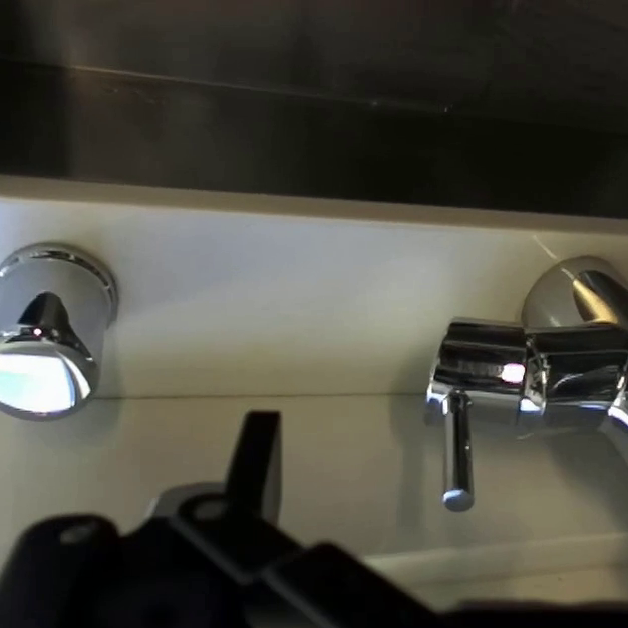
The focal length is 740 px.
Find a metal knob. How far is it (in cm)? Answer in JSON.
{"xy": [54, 312], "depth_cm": 25.8}
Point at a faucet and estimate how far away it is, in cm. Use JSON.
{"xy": [580, 369], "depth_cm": 29.8}
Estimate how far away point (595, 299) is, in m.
0.341
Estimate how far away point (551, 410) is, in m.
0.299
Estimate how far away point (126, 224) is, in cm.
29.0
